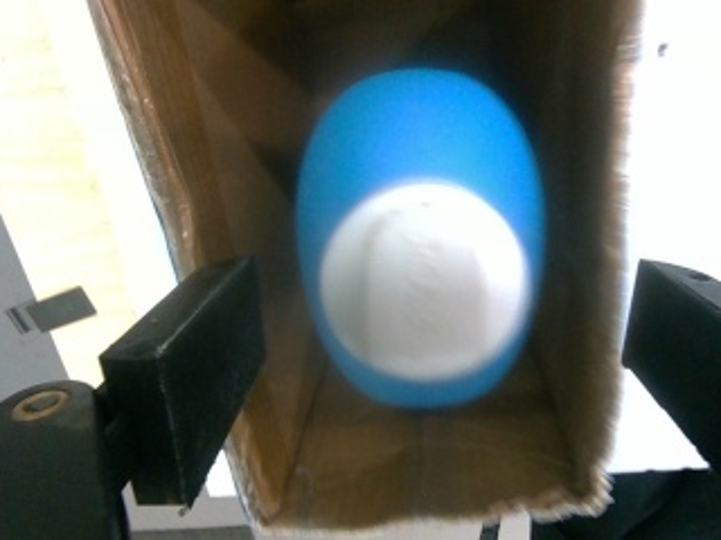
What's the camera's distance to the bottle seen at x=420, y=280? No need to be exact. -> Around 0.12 meters
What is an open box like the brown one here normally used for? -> Holding or storing things
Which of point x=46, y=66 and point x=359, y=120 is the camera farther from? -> Point x=46, y=66
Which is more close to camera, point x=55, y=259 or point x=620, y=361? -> Point x=620, y=361
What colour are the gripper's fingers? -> Black
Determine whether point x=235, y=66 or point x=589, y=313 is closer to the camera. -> Point x=589, y=313
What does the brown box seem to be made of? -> It seems to be made of cardboard.
